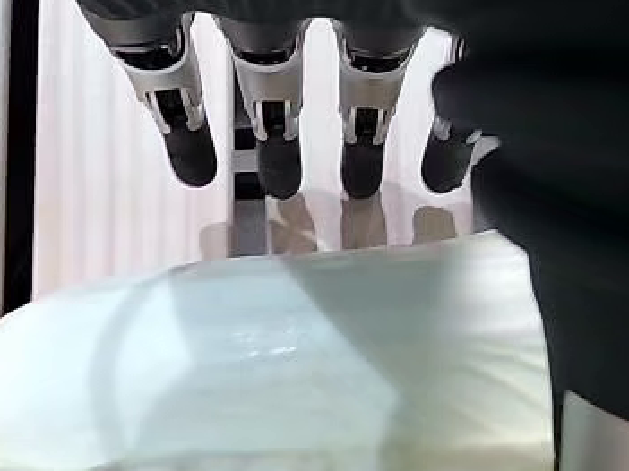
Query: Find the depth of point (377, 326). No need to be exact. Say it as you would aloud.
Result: twelve centimetres
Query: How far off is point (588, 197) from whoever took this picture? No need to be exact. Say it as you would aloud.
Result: six centimetres
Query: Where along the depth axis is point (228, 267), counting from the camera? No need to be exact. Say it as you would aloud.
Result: thirteen centimetres
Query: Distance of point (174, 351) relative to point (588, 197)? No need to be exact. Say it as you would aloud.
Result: ten centimetres
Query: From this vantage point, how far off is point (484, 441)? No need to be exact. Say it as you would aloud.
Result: eleven centimetres
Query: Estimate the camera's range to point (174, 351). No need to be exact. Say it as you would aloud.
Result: thirteen centimetres
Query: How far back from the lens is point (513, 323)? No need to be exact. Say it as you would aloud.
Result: eleven centimetres
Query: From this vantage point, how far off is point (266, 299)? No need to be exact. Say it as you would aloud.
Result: thirteen centimetres
